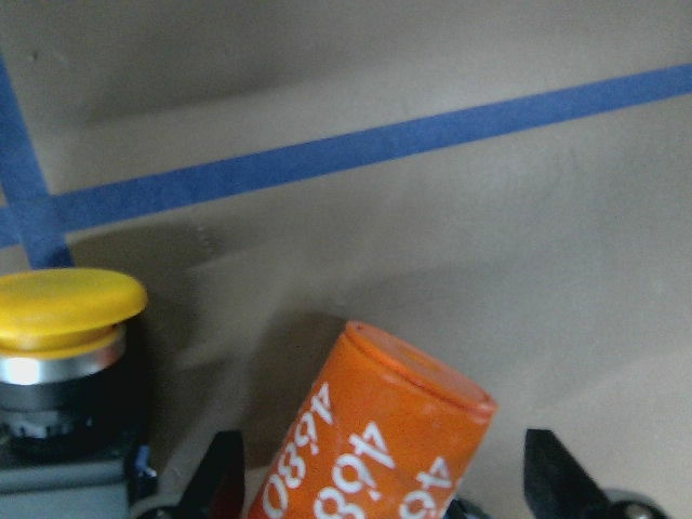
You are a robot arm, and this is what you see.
The left-right offset of the yellow-capped push-button with respect to the end effector is 7.3 cm left.
In this image, the depth of the orange cylinder is roughly 11.6 cm.
The up/down offset of the yellow-capped push-button from the tool axis, in the gripper's own frame, is 5.3 cm up.
